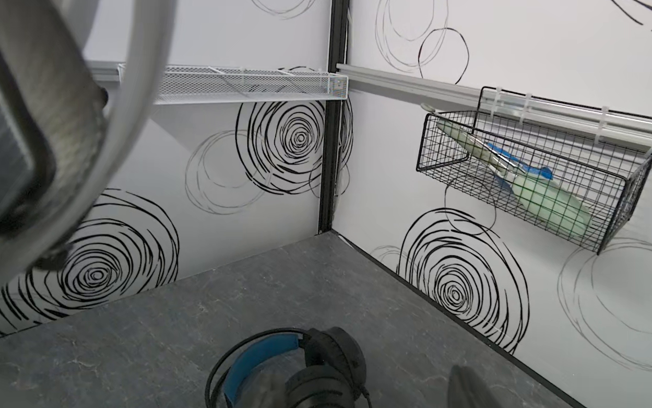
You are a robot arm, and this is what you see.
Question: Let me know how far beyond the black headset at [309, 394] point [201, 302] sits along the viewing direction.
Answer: 11.1 inches behind.

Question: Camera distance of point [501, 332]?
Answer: It's 26.4 inches away.

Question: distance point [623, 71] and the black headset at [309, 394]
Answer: About 22.8 inches apart.

